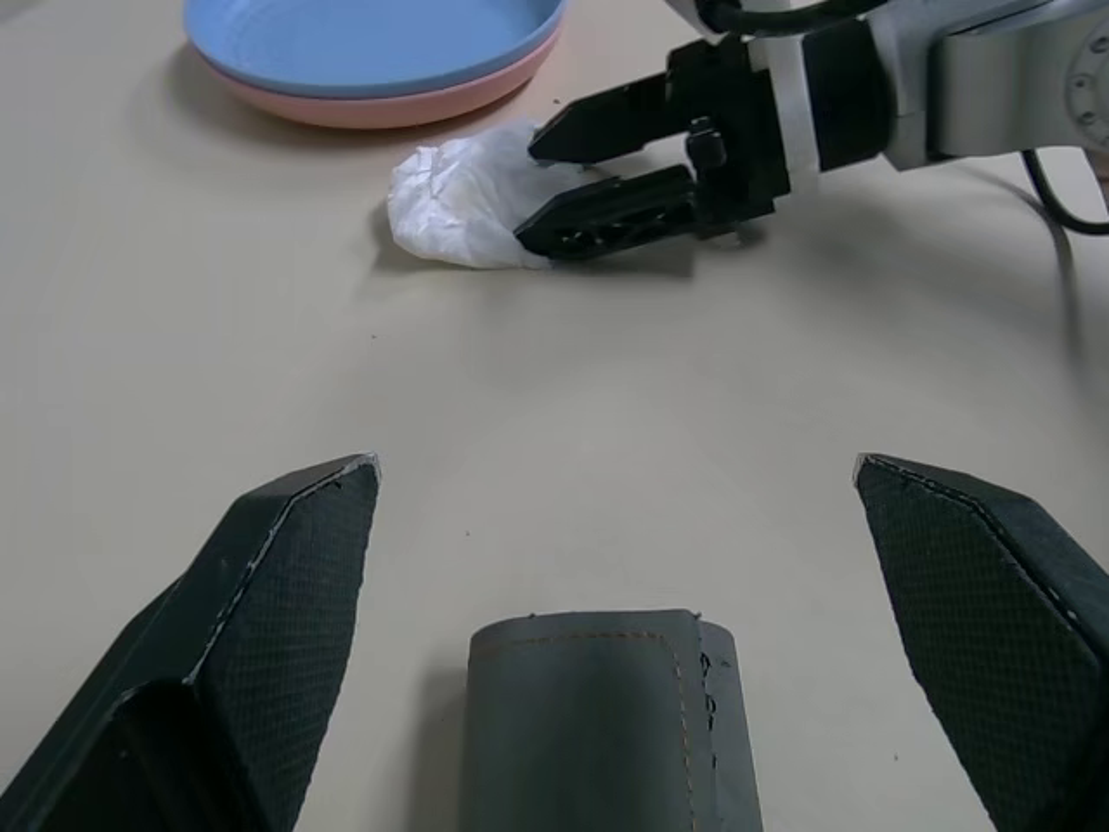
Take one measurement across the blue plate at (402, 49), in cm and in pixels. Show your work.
Real size: about 16.5 cm
Endpoints: (198, 49), (532, 49)
Size in pixels = 532 - 198 = 334 px
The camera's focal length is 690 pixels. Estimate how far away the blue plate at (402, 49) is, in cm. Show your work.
Depth = focal length * real size / size in pixels = 690 * 16.5 / 334 = 34.1 cm
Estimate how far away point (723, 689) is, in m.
0.141
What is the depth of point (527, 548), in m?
0.200
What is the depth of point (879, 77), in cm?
22.9
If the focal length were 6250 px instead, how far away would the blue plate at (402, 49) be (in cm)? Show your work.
Depth = focal length * real size / size in pixels = 6250 * 16.5 / 334 = 308.8 cm
